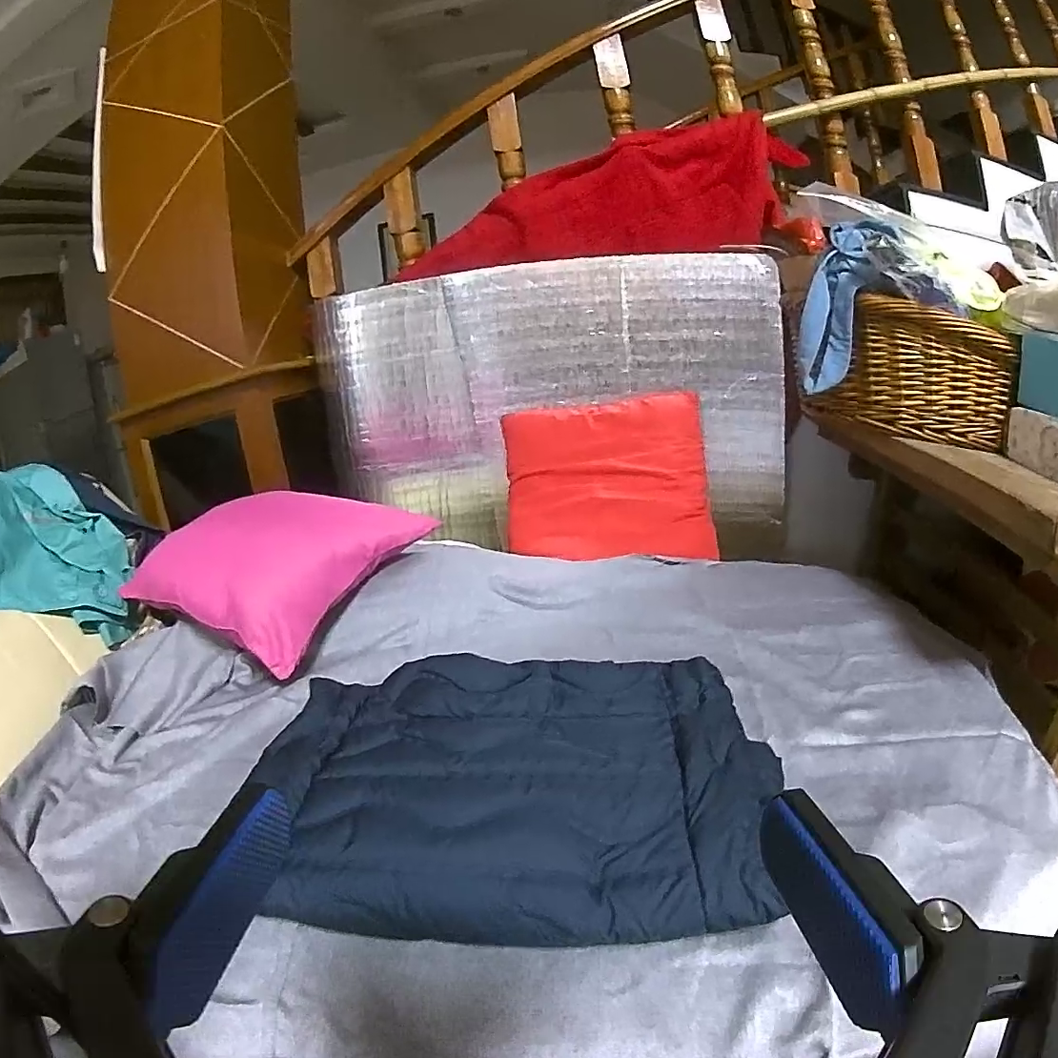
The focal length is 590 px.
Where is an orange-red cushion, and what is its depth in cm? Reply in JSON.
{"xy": [606, 481], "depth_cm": 105.5}
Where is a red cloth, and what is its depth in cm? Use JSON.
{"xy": [625, 195], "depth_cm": 91.4}
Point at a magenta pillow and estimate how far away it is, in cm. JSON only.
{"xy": [273, 577], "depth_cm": 75.4}
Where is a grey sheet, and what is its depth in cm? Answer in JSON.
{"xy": [844, 672], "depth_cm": 61.7}
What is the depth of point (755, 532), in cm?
117.5
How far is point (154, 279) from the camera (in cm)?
88.9
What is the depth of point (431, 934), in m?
0.380
